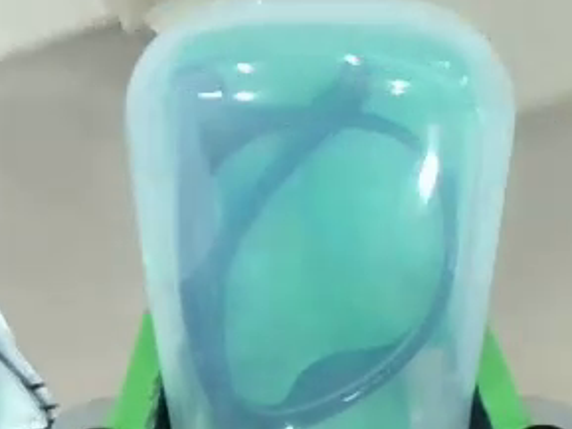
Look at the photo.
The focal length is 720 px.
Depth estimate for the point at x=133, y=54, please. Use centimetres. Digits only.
35.8

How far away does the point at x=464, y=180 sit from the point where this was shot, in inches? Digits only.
3.9

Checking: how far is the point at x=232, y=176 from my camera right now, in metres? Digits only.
0.102

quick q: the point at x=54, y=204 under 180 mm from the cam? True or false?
False

